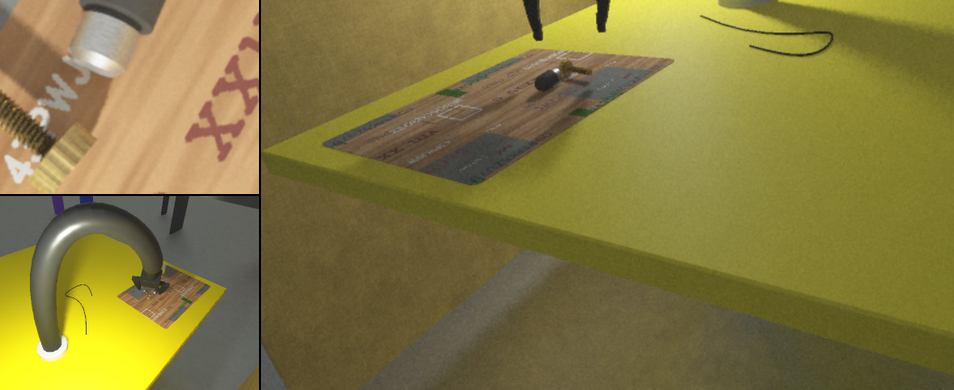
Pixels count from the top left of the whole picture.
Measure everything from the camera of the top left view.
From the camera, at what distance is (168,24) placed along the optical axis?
13.9 cm

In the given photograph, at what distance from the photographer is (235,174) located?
0.137 meters

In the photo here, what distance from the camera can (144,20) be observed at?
0.397ft

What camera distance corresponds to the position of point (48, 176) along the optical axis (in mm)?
114

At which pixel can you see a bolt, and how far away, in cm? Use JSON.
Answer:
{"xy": [8, 116], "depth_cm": 12.0}
